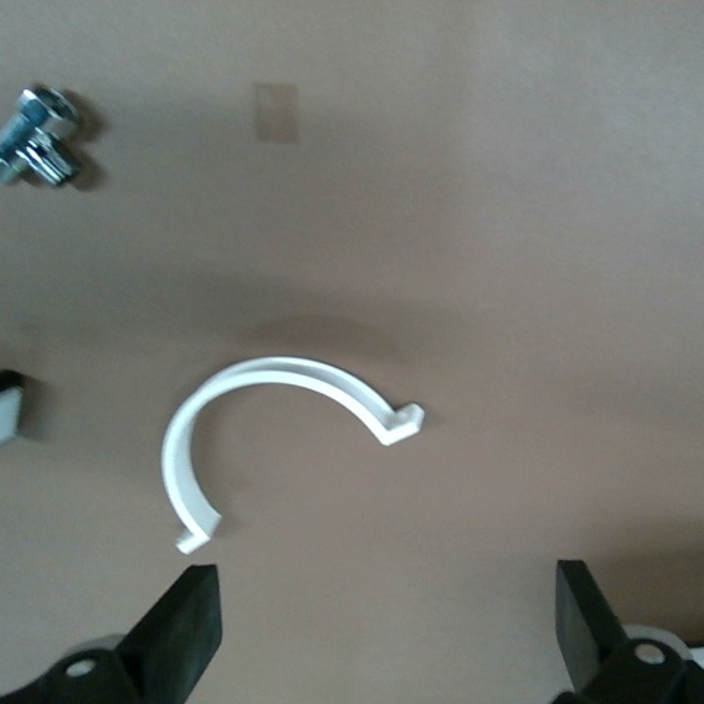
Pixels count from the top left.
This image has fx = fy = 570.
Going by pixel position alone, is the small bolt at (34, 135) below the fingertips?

no

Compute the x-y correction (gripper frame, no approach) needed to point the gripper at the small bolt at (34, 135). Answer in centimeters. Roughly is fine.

left: 20 centimeters / up: 17 centimeters

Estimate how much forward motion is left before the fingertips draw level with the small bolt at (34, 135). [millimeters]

148 millimeters

